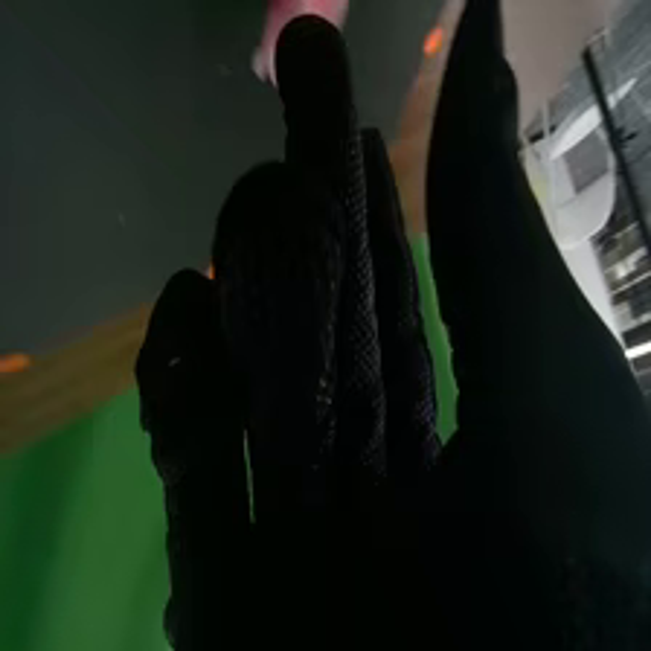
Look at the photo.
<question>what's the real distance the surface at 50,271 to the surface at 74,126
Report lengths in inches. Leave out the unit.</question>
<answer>3.1</answer>
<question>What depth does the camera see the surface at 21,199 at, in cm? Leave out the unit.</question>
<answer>15.5</answer>
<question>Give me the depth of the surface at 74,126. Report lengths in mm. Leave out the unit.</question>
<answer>144</answer>
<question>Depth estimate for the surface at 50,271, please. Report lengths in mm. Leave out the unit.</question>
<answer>193</answer>
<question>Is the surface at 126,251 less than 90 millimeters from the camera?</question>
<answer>nope</answer>
